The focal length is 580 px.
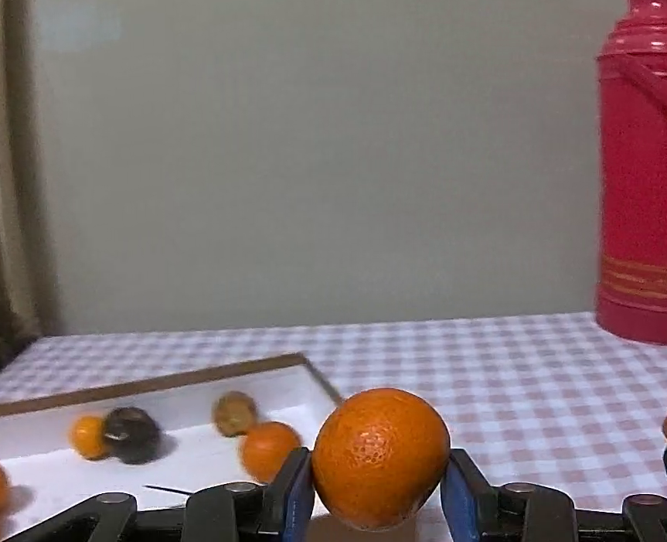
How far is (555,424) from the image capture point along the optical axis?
382mm

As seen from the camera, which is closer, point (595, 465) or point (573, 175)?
point (595, 465)

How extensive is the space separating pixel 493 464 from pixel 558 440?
0.055 metres

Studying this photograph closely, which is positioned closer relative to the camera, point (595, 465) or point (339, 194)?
point (595, 465)

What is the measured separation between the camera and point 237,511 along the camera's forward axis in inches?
3.90

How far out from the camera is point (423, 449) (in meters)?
0.131

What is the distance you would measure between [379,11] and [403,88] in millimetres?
94

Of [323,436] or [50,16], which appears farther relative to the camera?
[50,16]

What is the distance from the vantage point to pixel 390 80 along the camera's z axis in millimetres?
621

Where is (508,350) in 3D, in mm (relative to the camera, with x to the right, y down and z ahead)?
(165, 74, 527)

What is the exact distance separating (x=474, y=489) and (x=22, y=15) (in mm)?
811

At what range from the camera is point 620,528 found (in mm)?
83

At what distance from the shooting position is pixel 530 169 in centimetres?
62.2

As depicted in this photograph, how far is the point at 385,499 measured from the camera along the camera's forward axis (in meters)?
0.127

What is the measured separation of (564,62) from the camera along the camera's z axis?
0.590 metres

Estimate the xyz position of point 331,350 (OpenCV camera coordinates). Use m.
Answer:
(-0.003, 0.078, 0.568)

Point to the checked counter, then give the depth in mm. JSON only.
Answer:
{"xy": [534, 392], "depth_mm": 436}

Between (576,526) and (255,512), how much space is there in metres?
0.059
